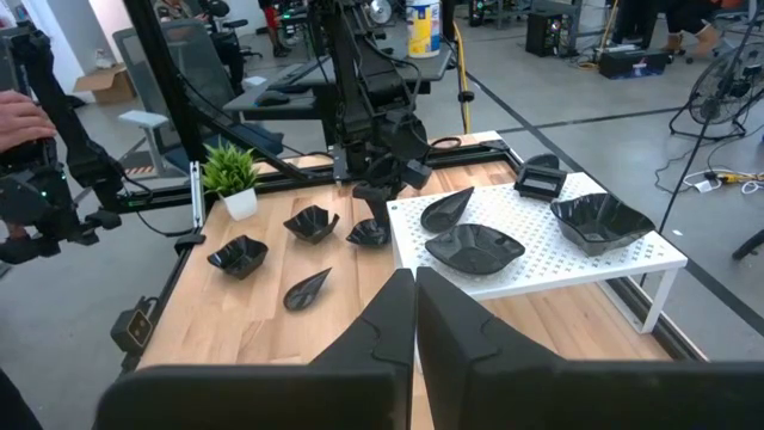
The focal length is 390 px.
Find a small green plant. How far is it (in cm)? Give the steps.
Pixel: (229, 178)
Edge pixels: (204, 170), (256, 170)
Apparent size = 256 - 204 = 52 px
Physical size ≈ 10.1 cm
Depth = focal length · physical size / apparent size = 390 · 10.1 / 52 = 75.8 cm
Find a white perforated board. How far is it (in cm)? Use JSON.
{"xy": [553, 266], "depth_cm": 44.6}
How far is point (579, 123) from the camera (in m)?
3.043
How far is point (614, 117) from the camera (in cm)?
308.4
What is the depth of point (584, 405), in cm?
3.6
